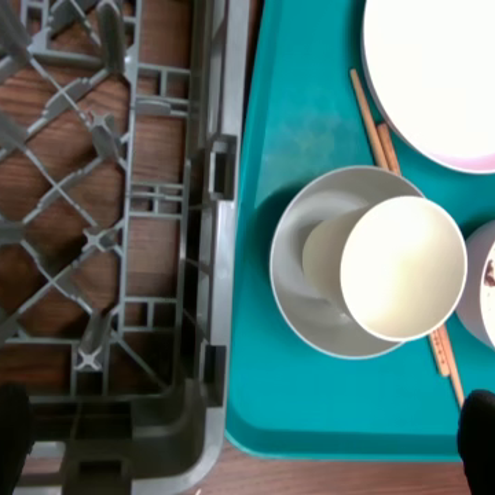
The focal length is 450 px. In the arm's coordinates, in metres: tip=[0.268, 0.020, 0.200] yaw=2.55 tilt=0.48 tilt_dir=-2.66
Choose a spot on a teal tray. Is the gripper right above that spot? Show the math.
Teal tray: pixel (321, 406)
Spot straight below the gripper: (170, 289)
Error right in the picture: about 0.110 m
Error up in the picture: about -0.088 m
Picture right, in the arm's axes = (cos(yaw), sin(yaw)) = (cos(2.55), sin(2.55)) = (-0.830, 0.558)
Picture up, in the arm's axes = (-sin(yaw), cos(yaw)) = (-0.558, -0.830)
Move = error right * picture right + error up * picture up = 0.110 * (-0.830, 0.558) + (-0.088) * (-0.558, -0.830) = (-0.042, 0.134) m
Goal = tip + move = (0.268, 0.020) + (-0.042, 0.134) = (0.226, 0.154) m
Length of the move = sqrt((-0.042)^2 + 0.134^2) = 0.140 m
Lined up (within 0.02 m)? 0.140 >= 0.02, so no
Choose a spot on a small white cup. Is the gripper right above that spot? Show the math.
Small white cup: pixel (385, 253)
Spot straight below the gripper: (170, 289)
Error right in the picture: about 0.106 m
Error up in the picture: about 0.028 m
Picture right, in the arm's axes = (cos(yaw), sin(yaw)) = (cos(2.55), sin(2.55)) = (-0.830, 0.558)
Picture up, in the arm's axes = (-sin(yaw), cos(yaw)) = (-0.558, -0.830)
Move = error right * picture right + error up * picture up = 0.106 * (-0.830, 0.558) + 0.028 * (-0.558, -0.830) = (-0.104, 0.036) m
Goal = tip + move = (0.268, 0.020) + (-0.104, 0.036) = (0.164, 0.056) m
Length of the move = sqrt((-0.104)^2 + 0.036^2) = 0.110 m
Lined up (within 0.02 m)? 0.110 >= 0.02, so no
